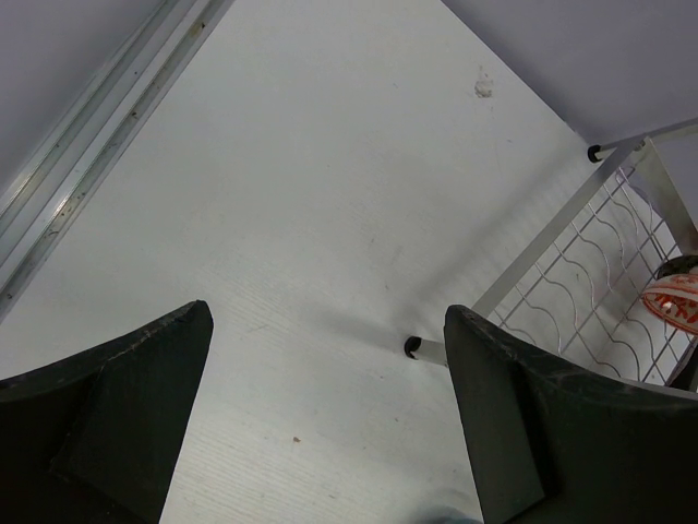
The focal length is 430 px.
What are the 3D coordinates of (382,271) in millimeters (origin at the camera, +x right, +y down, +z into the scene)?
(42, 5, 433)

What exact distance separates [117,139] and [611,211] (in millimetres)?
544

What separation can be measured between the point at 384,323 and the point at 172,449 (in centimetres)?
32.4

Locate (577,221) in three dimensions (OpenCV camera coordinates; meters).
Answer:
(0.275, -0.052, 0.493)

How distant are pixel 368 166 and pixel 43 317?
30.9cm

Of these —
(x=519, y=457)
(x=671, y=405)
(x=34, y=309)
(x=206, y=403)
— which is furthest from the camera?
(x=206, y=403)

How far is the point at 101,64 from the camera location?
13.70 inches

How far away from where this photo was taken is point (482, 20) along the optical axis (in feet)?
1.595

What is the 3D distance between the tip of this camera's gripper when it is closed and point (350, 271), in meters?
0.270

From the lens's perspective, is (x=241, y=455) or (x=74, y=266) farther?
(x=241, y=455)

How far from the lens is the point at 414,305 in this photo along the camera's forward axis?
44.7 centimetres

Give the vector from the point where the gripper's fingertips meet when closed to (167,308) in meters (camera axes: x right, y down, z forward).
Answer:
(-0.137, 0.018, 0.201)

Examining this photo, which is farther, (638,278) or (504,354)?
(638,278)

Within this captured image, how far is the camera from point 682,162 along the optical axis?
1.786 feet

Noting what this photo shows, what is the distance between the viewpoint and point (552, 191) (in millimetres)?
537

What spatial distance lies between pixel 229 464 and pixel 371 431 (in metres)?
0.137

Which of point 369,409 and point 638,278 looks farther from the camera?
point 638,278

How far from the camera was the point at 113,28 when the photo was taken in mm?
345

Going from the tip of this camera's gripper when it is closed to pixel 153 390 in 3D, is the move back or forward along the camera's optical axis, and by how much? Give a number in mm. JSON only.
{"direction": "back", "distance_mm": 41}

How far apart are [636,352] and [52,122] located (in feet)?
2.156

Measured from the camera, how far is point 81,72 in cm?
33.6

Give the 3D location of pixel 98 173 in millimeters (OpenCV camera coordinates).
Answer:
(-194, -75, 340)

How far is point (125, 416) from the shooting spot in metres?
0.095

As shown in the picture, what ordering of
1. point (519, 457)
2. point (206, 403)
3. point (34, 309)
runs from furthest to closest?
point (206, 403), point (34, 309), point (519, 457)

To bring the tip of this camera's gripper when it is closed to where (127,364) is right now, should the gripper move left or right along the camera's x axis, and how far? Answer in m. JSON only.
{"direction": "left", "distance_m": 0.042}

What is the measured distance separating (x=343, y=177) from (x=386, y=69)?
0.430ft

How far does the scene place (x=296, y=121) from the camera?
405 mm
